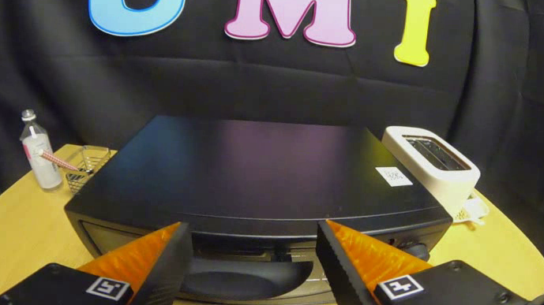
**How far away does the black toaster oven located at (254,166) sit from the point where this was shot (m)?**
roughly 0.238 m

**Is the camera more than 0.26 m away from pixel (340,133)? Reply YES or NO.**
YES

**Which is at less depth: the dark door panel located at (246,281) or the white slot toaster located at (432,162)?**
the dark door panel

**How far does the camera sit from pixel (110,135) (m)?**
roughly 0.625 m

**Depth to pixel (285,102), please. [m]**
roughly 0.682 m

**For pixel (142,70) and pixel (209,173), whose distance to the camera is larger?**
pixel (142,70)

